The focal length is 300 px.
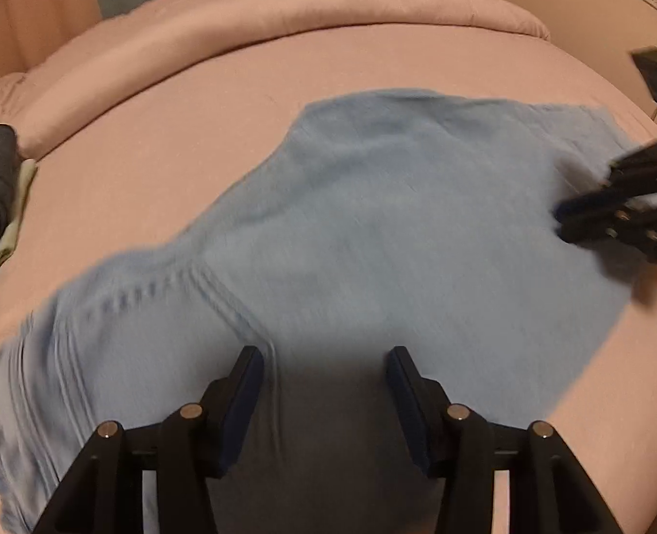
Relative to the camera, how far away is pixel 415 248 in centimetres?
14.2

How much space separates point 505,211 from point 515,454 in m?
0.137

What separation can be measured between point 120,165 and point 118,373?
0.622 feet

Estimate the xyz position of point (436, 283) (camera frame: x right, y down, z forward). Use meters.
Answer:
(0.050, 0.007, 0.132)

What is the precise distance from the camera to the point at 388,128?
7.44 inches

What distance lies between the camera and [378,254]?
140 millimetres

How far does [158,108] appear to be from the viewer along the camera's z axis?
0.855 feet

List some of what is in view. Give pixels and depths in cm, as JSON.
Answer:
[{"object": "rolled pink duvet", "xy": [280, 25], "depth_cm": 28.9}]

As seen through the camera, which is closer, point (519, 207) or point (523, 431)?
point (523, 431)

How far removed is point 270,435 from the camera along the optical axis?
0.338 feet

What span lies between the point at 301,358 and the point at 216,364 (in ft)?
0.122

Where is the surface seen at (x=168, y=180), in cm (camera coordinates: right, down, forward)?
(-11.4, -6.3, 18.8)

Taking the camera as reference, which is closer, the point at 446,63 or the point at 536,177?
the point at 536,177

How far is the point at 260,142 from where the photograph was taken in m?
0.200

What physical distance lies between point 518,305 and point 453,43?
45.4cm

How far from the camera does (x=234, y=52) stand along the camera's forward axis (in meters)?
0.313

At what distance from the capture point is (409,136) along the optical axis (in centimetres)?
18.4

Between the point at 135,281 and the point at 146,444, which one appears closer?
the point at 146,444
